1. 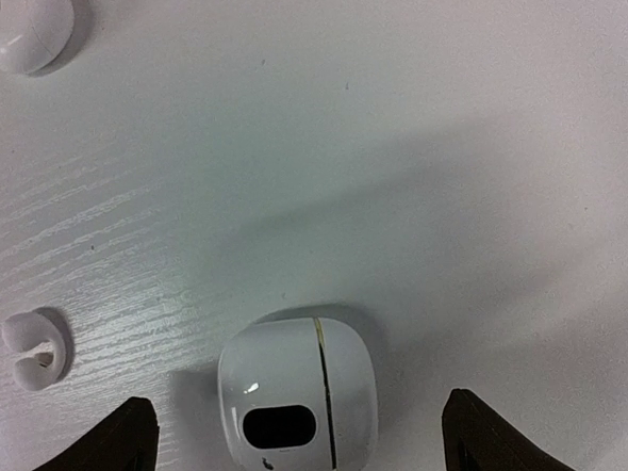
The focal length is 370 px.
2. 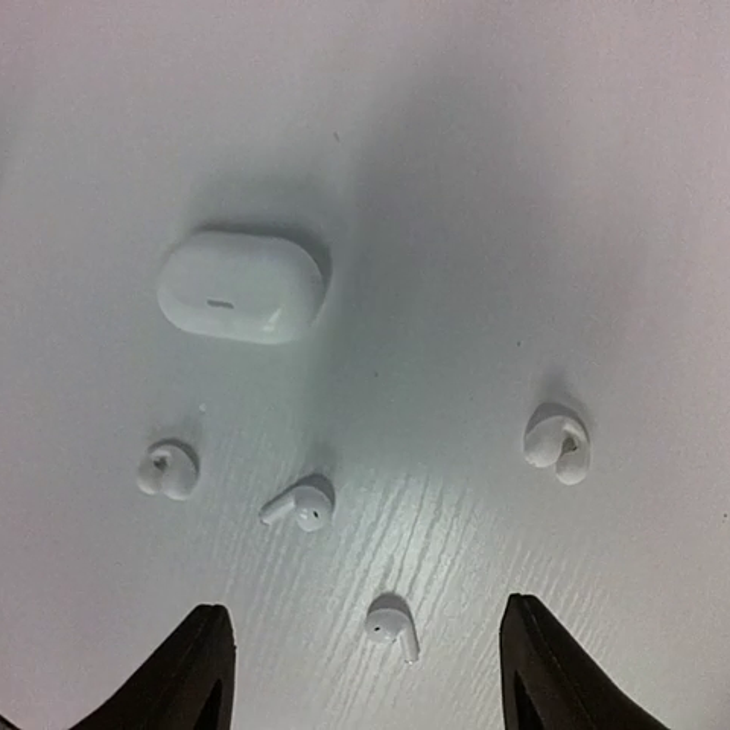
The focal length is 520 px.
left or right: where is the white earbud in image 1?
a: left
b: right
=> a
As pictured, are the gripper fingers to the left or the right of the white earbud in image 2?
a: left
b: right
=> a
